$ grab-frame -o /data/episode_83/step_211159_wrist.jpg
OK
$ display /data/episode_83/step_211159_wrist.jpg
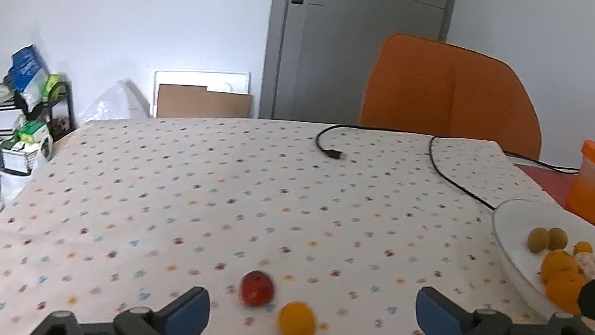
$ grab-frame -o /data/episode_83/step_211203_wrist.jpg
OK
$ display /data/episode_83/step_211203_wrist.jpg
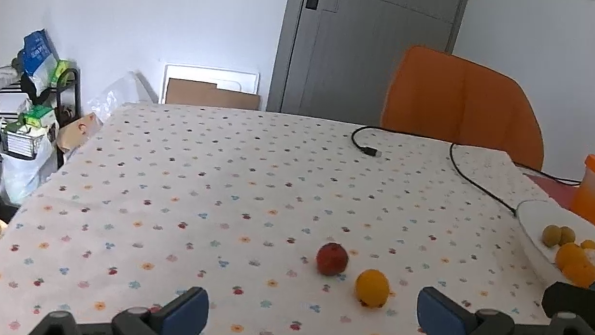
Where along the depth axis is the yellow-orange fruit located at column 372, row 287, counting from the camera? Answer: 24.4 cm
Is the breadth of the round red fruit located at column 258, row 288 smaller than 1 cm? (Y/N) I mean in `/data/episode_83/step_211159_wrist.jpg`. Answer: N
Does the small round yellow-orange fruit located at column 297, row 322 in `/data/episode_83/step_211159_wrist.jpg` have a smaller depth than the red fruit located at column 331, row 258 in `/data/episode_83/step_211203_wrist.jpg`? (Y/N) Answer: Y
